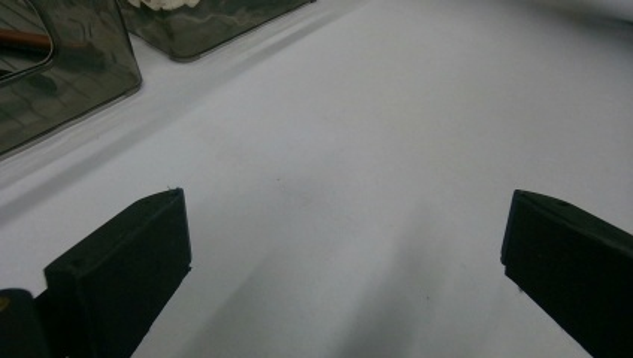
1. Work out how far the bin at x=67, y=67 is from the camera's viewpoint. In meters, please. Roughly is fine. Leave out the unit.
0.14
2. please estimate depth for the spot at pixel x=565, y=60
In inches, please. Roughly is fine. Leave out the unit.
11
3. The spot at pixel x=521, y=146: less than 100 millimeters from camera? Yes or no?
no
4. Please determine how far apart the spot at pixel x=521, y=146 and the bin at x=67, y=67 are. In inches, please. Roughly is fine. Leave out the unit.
9
